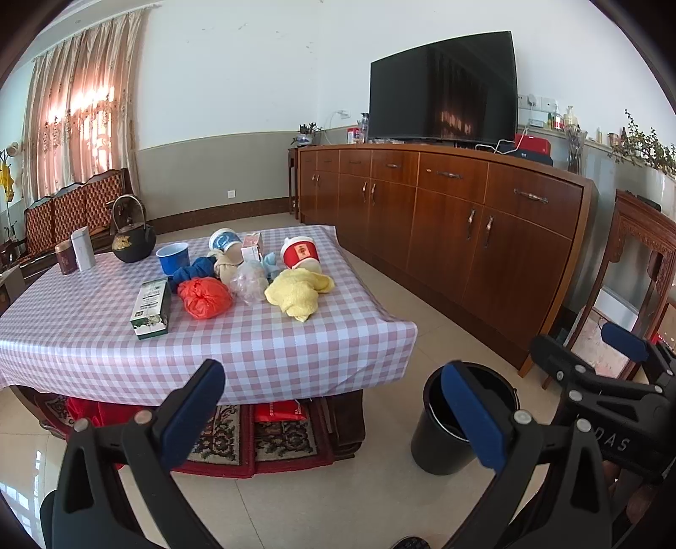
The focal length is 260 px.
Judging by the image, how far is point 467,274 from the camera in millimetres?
980

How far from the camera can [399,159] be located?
3.808 ft

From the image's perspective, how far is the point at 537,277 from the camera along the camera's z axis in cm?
68.3

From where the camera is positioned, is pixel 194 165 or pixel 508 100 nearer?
pixel 508 100

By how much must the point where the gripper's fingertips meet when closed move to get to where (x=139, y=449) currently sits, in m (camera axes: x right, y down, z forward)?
(-0.055, 0.012, -0.082)

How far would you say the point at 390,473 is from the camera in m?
0.529

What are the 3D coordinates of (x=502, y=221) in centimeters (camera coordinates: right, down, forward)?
(62.6, -24.1, 77.2)

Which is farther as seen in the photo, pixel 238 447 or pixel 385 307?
pixel 385 307

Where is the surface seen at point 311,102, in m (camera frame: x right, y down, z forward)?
(-0.221, -2.159, 2.440)

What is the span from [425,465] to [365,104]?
2.427 meters

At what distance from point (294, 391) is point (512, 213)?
2.917ft

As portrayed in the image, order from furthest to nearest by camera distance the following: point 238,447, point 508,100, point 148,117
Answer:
1. point 148,117
2. point 508,100
3. point 238,447

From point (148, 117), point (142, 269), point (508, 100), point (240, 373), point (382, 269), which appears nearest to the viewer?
point (240, 373)

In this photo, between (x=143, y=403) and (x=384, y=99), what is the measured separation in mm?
1997

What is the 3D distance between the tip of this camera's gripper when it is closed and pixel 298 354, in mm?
218

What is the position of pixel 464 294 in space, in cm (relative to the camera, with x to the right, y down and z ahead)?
(57.8, 2.7, 101.2)

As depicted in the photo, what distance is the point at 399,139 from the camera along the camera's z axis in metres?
1.460

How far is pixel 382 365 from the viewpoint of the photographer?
389mm

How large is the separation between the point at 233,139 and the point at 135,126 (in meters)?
1.162

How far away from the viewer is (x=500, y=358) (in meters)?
0.880

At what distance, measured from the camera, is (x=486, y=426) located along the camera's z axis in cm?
6.7

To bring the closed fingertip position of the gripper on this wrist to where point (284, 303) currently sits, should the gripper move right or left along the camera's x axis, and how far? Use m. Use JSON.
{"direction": "left", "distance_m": 0.064}

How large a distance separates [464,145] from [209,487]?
173.0cm

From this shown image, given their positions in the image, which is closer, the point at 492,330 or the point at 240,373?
the point at 240,373

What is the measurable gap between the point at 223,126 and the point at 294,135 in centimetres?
81.5

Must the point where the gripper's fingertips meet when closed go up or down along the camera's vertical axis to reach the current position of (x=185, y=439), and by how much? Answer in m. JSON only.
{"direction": "down", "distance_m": 0.018}

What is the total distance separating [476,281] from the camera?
940 mm
